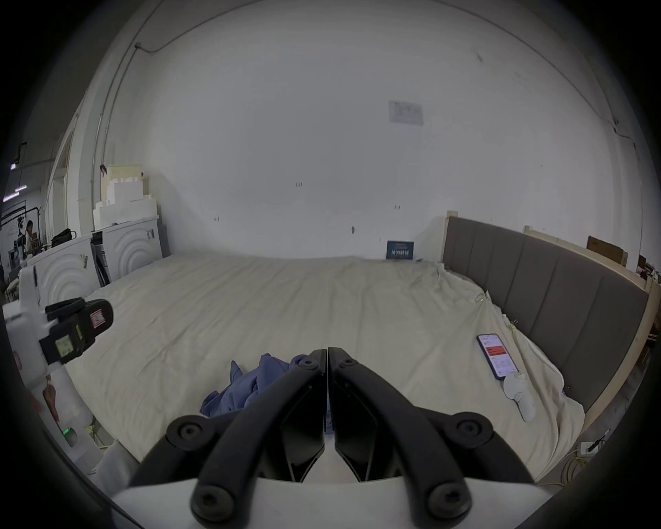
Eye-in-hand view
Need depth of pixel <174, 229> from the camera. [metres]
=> 1.316
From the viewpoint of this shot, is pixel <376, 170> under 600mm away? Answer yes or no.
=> no
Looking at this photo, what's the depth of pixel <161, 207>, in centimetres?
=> 126.0
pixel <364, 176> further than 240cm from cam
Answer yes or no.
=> no
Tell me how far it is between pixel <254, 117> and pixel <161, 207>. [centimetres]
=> 112.5
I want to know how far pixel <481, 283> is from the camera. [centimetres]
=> 65.8
